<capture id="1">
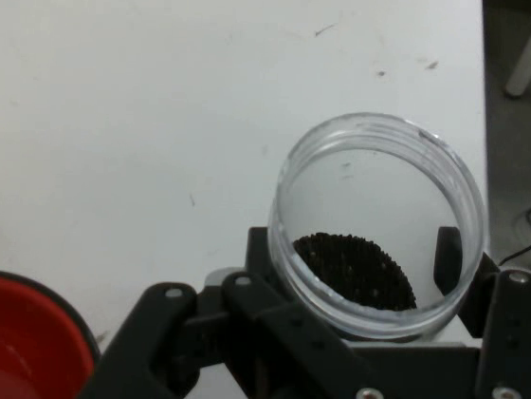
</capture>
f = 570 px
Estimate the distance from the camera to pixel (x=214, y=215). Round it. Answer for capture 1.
16 inches
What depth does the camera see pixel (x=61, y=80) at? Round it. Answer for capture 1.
18 inches
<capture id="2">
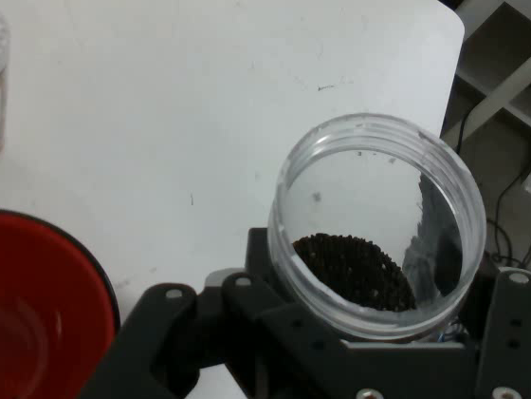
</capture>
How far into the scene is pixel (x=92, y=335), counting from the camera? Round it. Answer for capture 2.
14 inches
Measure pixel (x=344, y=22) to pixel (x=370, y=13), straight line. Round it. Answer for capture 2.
2 inches
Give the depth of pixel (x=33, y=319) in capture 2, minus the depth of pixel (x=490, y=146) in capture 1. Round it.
-30 inches
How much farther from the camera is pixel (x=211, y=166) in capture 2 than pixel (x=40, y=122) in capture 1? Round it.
3 inches
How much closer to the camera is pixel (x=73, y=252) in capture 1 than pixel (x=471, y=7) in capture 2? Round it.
31 inches
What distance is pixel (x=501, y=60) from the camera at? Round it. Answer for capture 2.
54 inches
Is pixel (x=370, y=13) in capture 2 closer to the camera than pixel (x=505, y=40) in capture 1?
yes
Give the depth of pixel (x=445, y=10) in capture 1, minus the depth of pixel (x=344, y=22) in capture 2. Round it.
-5 inches
